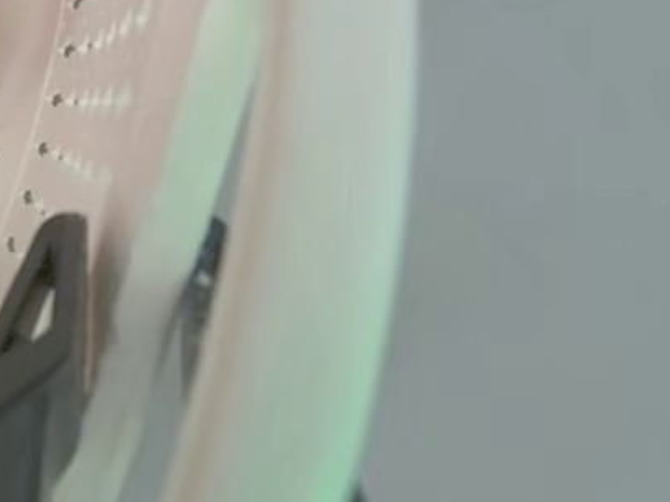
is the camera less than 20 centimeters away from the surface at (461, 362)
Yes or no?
No

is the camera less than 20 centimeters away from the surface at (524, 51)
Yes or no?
No

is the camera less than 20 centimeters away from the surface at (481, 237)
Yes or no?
No

